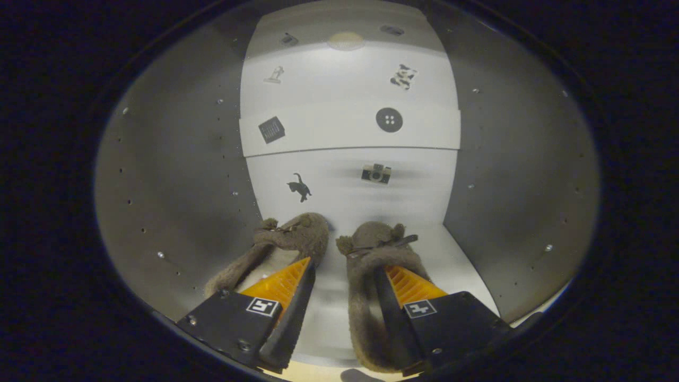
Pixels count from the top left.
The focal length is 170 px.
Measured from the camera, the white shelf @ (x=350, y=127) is 22.0cm away.
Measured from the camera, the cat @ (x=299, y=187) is 26.2cm away.
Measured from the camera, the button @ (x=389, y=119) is 21.2cm away.
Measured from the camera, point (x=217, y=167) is 18.0cm away.
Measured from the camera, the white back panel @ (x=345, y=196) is 26.5cm away.
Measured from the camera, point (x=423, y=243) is 24.6cm away.
